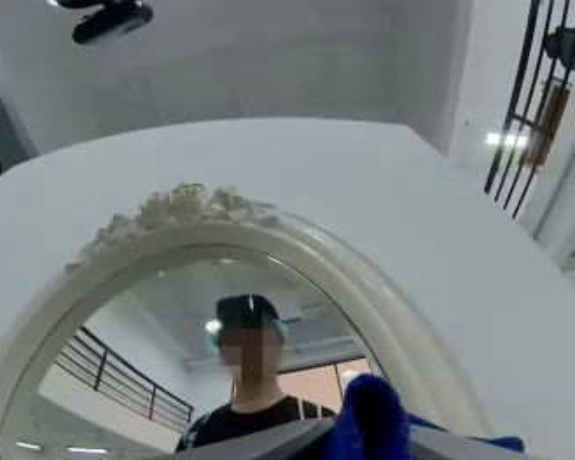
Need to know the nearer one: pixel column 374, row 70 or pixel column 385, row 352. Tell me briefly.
Pretty sure it's pixel column 385, row 352.
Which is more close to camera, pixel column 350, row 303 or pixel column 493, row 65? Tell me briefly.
Going with pixel column 350, row 303.
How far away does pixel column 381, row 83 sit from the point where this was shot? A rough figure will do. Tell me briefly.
Depth: 3.6 meters.
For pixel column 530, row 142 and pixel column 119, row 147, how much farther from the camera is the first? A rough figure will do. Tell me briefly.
1.0 meters behind.
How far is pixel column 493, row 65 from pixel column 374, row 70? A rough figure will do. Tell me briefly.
It comes to 1.7 meters.
